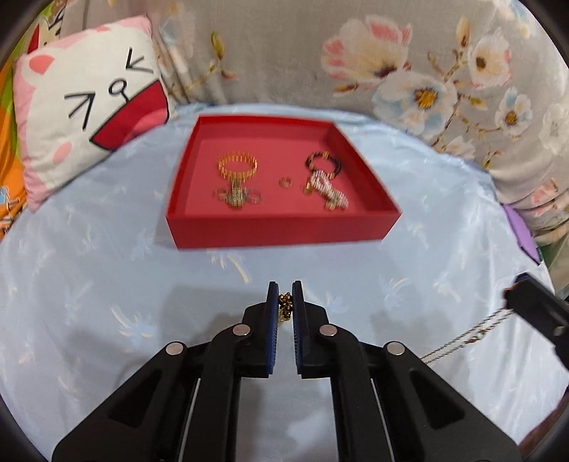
### camera to the blue bedsheet located at column 107, row 267 distance pls
In millimetres, please.
The blue bedsheet located at column 107, row 267 is at a depth of 168 mm.

### Are the camera and the point at column 331, row 413 separated by more than 200 mm? True or false?
False.

### I wonder if the point at column 126, row 302 is further away from the camera than the point at column 152, row 171. True or false?
False.

